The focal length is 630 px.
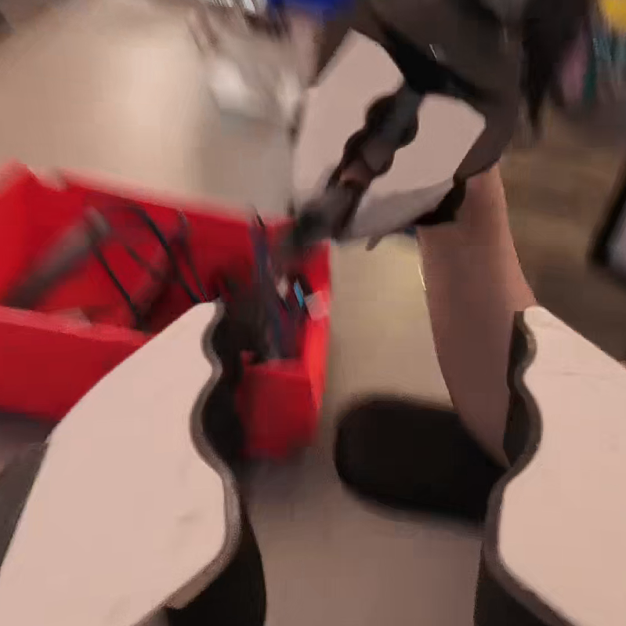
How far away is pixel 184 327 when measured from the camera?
11.9 cm

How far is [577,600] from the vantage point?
0.06 metres

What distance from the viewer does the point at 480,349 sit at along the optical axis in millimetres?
464

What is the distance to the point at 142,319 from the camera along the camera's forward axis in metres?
0.54

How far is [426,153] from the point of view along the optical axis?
25.4cm

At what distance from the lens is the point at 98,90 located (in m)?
1.19

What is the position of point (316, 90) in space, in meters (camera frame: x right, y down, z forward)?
(0.003, -0.086, 0.254)

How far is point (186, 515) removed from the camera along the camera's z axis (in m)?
0.08

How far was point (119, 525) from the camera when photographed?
7.9 centimetres

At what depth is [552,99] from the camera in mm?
4621
